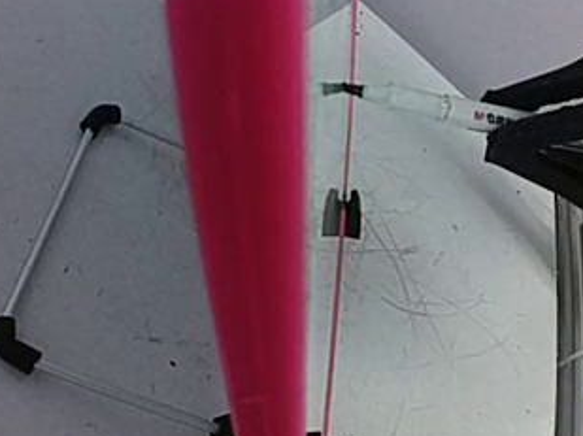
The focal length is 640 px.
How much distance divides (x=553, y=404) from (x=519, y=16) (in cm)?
40.5

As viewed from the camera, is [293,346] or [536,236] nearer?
[293,346]

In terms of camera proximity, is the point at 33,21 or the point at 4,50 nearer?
the point at 4,50

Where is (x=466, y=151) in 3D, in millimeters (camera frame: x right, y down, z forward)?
(166, -61, 591)

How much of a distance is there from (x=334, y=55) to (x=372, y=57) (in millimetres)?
57

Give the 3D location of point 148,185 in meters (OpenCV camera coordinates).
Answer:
(-0.075, -0.016, 0.330)

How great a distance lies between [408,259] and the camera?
435mm

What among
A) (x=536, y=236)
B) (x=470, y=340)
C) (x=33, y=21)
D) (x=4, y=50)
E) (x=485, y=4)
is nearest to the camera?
(x=4, y=50)

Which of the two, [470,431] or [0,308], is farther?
[470,431]

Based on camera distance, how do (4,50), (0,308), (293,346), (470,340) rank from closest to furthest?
(293,346) → (0,308) → (4,50) → (470,340)

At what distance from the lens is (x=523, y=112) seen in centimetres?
20.5

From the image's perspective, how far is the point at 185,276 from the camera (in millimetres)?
313

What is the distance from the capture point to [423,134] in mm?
556

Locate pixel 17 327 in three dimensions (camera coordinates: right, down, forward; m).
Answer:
(-0.110, 0.046, 0.243)

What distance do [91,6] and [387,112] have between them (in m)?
0.27

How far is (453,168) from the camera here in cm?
55.5

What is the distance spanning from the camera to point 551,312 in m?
0.52

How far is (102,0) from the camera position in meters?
0.39

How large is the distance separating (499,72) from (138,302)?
533mm

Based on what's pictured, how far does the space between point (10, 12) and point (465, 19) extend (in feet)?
1.59

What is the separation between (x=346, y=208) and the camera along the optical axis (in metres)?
0.42

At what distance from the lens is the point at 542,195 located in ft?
2.13
